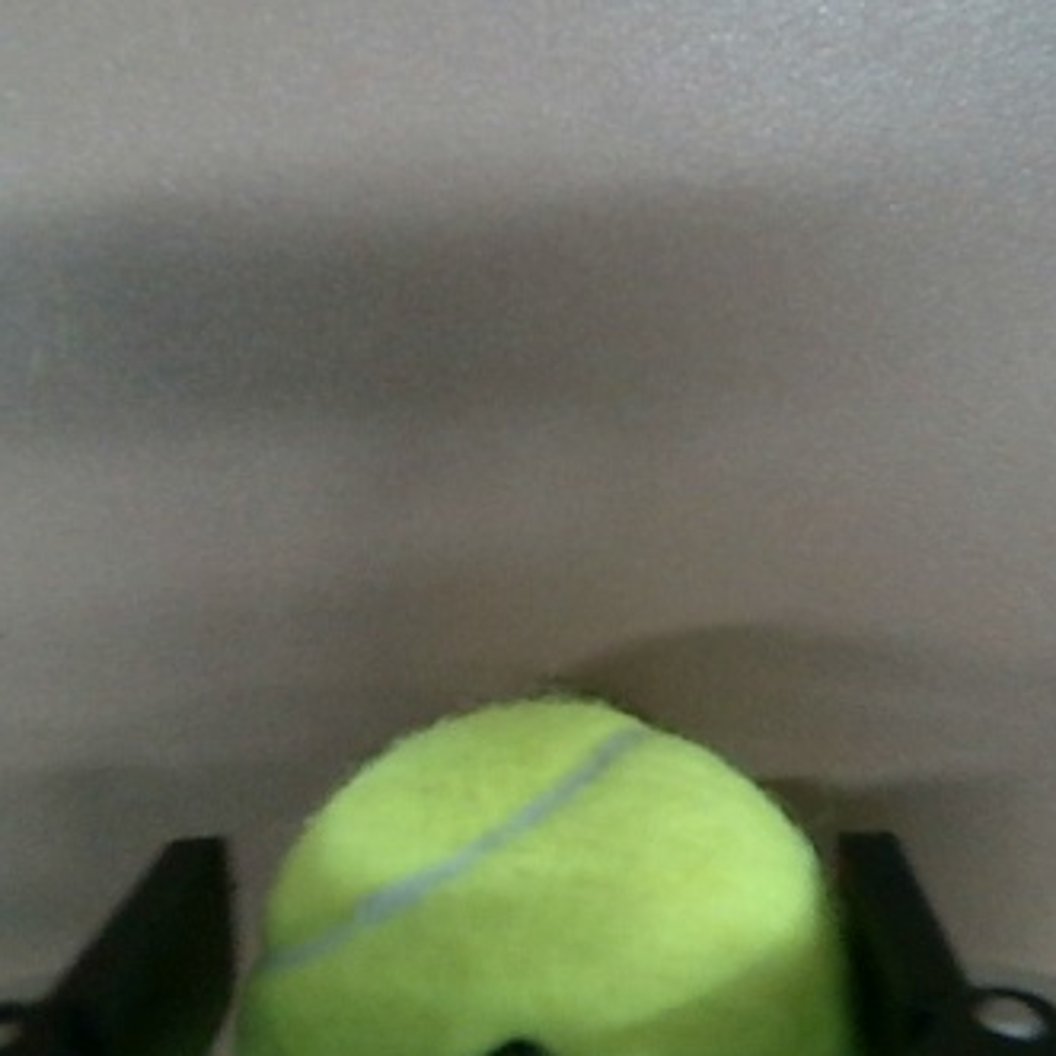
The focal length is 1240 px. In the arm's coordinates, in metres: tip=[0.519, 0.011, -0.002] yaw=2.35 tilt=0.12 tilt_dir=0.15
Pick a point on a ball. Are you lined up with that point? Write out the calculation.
Ball: at (550, 974)
Spot straight below the gripper: (535, 888)
Error right in the image: about 0.007 m
Error up in the image: about 0.020 m, ignoring height (the point only appears below the landing spot because of the viewpoint)
Image right, in the arm's axes = (cos(yaw), sin(yaw)) = (cos(2.35), sin(2.35)) = (-0.703, 0.711)
Image up, in the arm's axes = (-sin(yaw), cos(yaw)) = (-0.711, -0.703)
Move = error right * image right + error up * image up = 0.007 * (-0.703, 0.711) + 0.020 * (-0.711, -0.703) = (-0.019, -0.009) m
Goal = tip + move = (0.519, 0.011) + (-0.019, -0.009) = (0.500, 0.002) m
Distance to move = sqrt((-0.019)^2 + (-0.009)^2) = 0.021 m
Lined up (within 0.02 m)? 0.021 >= 0.02, so no
